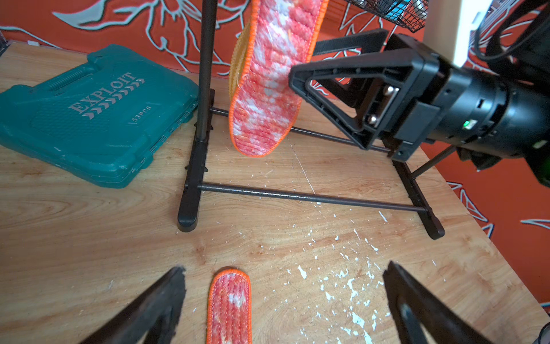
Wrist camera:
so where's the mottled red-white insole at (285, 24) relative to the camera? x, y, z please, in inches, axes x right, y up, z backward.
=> (0.2, 3.9, -5.7)
